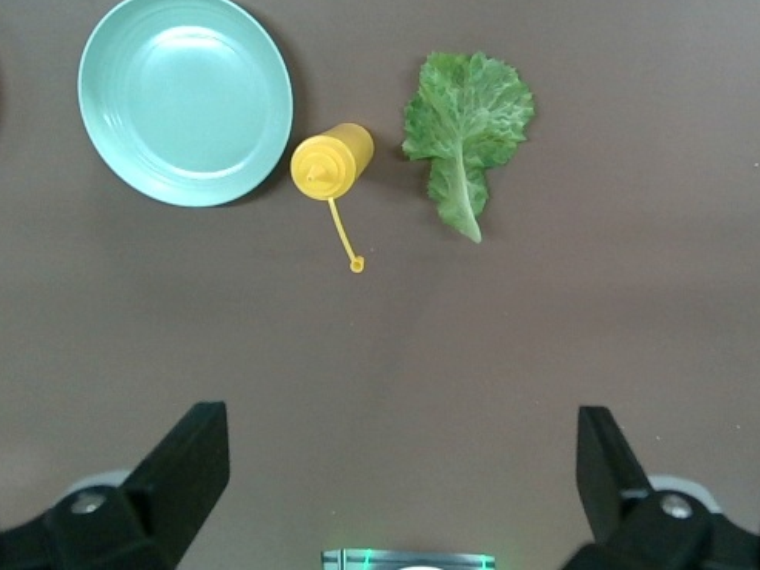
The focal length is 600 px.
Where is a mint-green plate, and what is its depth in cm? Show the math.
Location: (185, 94)
Edges: (105, 16), (266, 177)
Size in the image = √((266 - 105)² + (177 - 16)²) = 228 px
Actual size ≈ 20.0 cm
Depth = focal length × actual size / size in the image = 600 × 20.0 / 228 = 52.6 cm
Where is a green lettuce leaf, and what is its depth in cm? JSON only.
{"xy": [466, 124], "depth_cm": 54.7}
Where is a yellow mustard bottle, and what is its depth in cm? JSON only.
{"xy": [330, 162], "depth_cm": 42.3}
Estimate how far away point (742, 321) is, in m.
0.601
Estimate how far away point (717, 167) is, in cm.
56.7
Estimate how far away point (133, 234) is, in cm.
59.9
